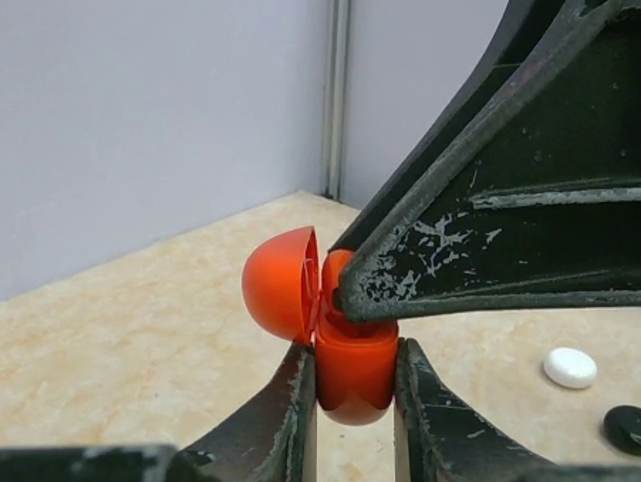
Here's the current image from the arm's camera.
- From where this photo was taken, how far away is point (634,115), in centimeters? Leave out the unit.
= 11.5
- How far from point (385,297) is point (337,49), in centimeters? Leave out the unit.
= 82.0
- Can you tell how far point (303,442) is from the camera, in centimeters? Leave out the unit.
= 10.5
- Tell me how far into the scene point (337,49) sits, measured from the camera. Measure in centimeters. Leave out the unit.
= 88.1
- What is the Euclidean distance between point (303,442) and point (239,395), in centimeters? Leave out the unit.
= 39.8
- depth of point (385,297)
Measure in centimeters. Leave out the unit.
= 12.0
